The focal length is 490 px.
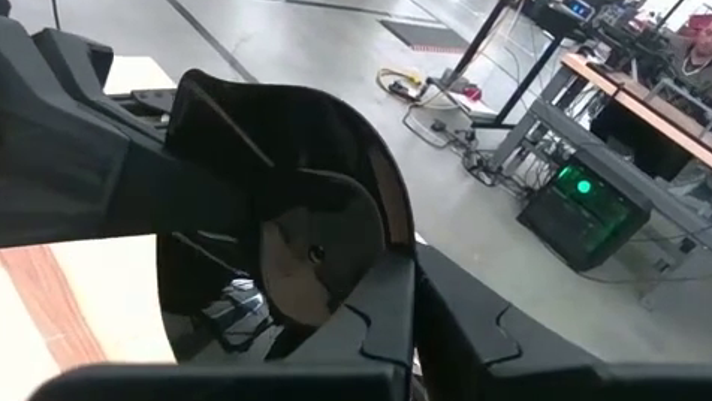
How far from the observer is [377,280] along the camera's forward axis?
85mm

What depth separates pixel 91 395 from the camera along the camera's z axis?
0.119ft

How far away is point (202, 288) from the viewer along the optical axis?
0.455 feet

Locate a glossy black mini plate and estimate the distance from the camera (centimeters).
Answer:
(278, 214), 12.3 centimeters

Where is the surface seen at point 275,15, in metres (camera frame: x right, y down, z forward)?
(-0.590, -1.368, 3.543)

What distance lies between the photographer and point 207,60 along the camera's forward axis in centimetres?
275.7

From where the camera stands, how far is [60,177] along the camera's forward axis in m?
0.108

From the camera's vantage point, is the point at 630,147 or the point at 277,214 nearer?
the point at 277,214

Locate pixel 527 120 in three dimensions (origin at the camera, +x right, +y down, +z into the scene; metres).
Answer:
(1.092, -0.511, 3.045)

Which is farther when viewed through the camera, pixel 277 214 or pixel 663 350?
pixel 663 350

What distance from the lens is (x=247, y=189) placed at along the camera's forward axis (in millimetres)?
124

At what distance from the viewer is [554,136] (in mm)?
2969

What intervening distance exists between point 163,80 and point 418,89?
3.166 metres

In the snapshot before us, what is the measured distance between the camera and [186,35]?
2.853 meters

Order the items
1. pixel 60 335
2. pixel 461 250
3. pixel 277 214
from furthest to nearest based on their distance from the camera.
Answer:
pixel 461 250 → pixel 60 335 → pixel 277 214

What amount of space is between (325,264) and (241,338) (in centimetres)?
3.5

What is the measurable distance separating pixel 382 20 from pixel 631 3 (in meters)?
2.138

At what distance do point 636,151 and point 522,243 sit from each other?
0.819 metres
